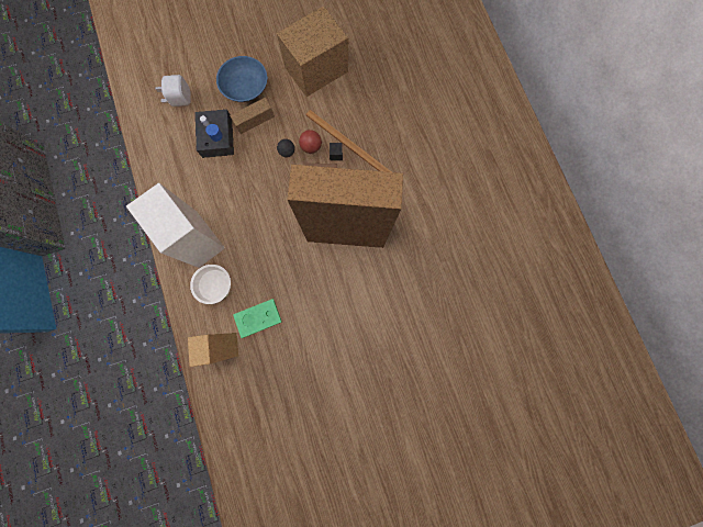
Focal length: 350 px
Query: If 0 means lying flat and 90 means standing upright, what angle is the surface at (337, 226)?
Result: 90 degrees.
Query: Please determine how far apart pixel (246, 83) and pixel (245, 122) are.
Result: 4 in.
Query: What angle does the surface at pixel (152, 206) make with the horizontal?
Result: 0 degrees.
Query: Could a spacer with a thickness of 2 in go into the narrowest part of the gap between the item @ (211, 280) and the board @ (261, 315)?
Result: No.
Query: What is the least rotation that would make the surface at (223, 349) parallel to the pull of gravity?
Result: 0 degrees.
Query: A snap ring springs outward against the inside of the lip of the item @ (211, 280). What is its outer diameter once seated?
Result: 2 in.
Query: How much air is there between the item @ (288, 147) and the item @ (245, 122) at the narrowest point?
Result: 2 in.
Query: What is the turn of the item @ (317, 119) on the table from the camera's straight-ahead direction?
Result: 54 degrees.
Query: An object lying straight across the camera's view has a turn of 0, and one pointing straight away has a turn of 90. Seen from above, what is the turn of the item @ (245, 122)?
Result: 30 degrees.
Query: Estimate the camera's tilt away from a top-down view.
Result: 10 degrees.
